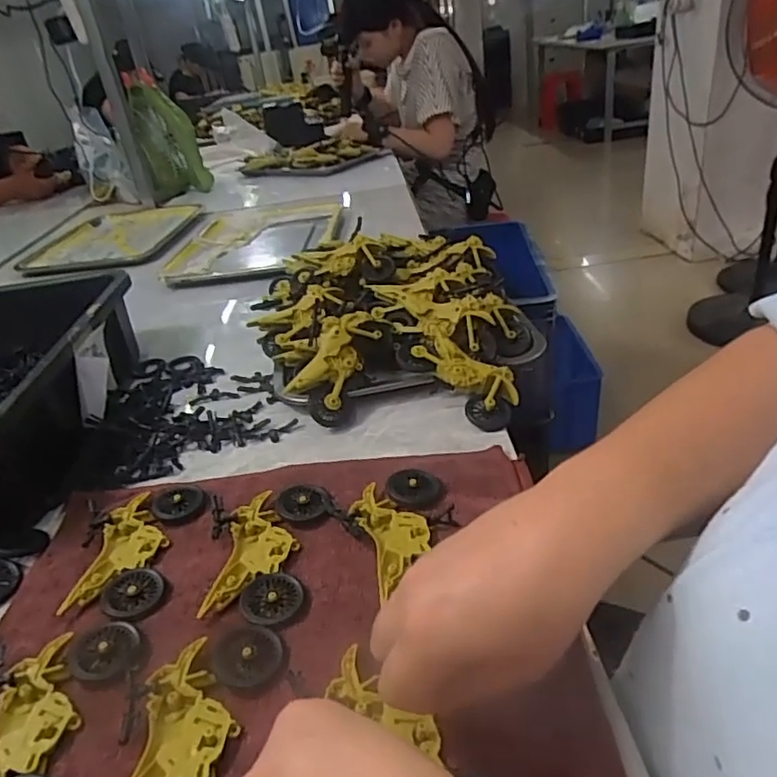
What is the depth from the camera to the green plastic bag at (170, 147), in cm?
147.9
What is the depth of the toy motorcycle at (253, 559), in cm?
39.8
